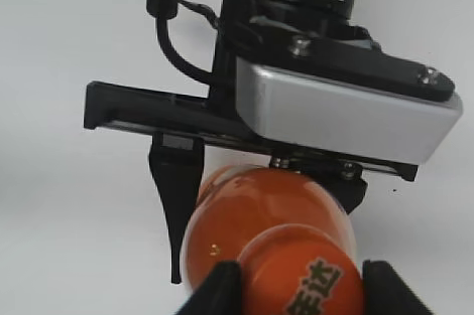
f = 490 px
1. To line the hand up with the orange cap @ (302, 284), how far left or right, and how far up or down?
0.0 centimeters to the left; 1.0 centimeters up
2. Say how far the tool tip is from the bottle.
about 3.5 centimeters
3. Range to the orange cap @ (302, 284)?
about 10.9 centimeters
